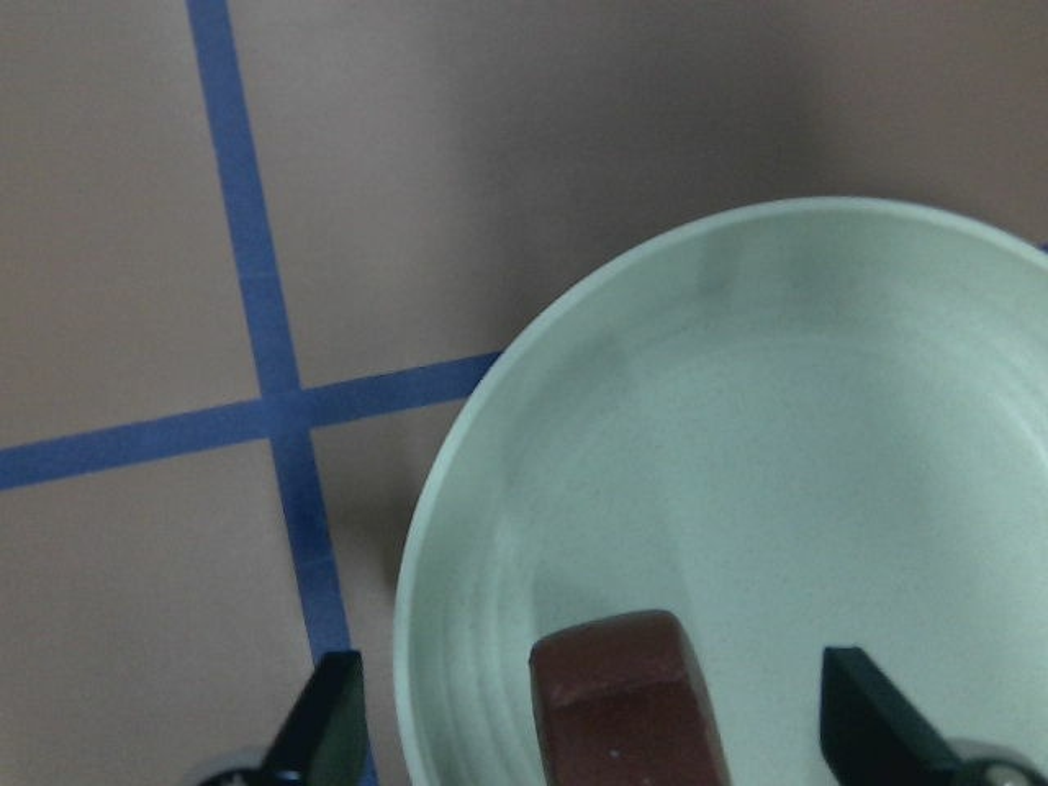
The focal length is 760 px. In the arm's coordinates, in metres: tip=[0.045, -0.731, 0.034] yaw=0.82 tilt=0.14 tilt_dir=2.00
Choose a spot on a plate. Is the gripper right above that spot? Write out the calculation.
Plate: pixel (770, 433)
Where the gripper would land: (586, 667)
Gap right in the image ~ 0.050 m
Gap up in the image ~ 0.048 m
Image right, in the arm's axes = (cos(yaw), sin(yaw)) = (cos(0.82), sin(0.82)) = (0.682, 0.731)
Image up, in the arm's axes = (-sin(yaw), cos(yaw)) = (-0.731, 0.682)
Move = gap right * image right + gap up * image up = 0.050 * (0.682, 0.731) + 0.048 * (-0.731, 0.682) = (-0.001, 0.069) m
New position = tip + move = (0.045, -0.731) + (-0.001, 0.069) = (0.044, -0.662) m
Distance to move = sqrt((-0.001)**2 + 0.069**2) = 0.069 m
Lined up (within 0.02 m)? 0.069 >= 0.02, so no
